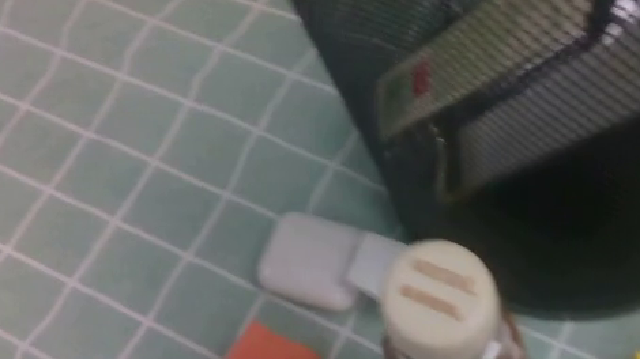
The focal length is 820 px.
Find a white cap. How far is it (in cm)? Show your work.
Pixel: (441, 303)
Edges: (385, 283), (498, 328)
Apparent span = √((498 − 385)² + (328 − 283)²) = 122 px
Real span ≈ 3.1 cm
Depth = focal length × real span / apparent span = 820 × 3.1 / 122 = 20.8 cm
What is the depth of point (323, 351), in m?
0.364
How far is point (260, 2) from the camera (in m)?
0.438
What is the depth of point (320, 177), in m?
0.395
